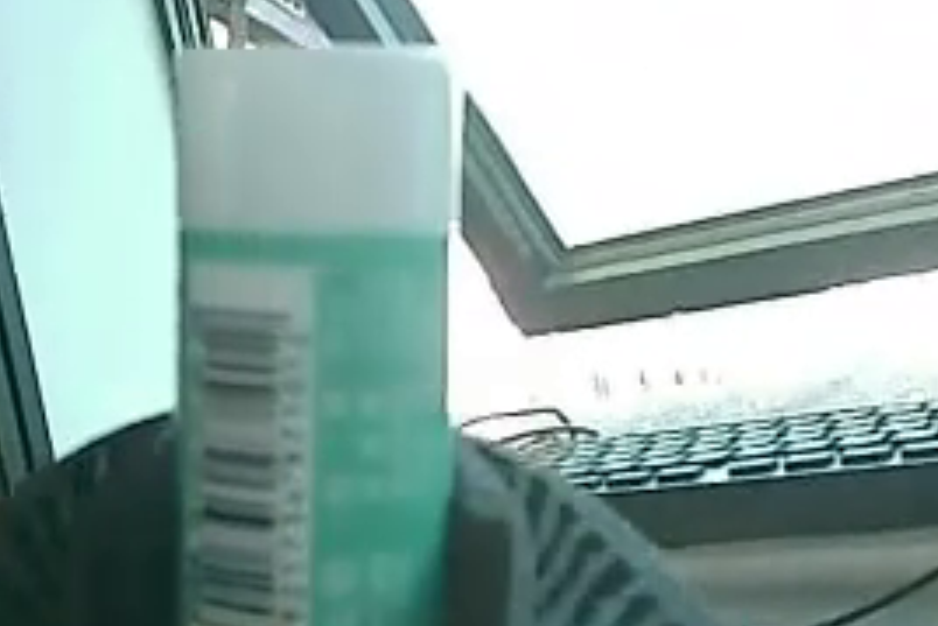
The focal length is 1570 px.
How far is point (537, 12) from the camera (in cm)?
83.2
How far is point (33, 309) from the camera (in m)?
0.750
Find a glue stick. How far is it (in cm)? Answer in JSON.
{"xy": [316, 152], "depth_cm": 11.4}
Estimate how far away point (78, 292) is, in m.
0.766
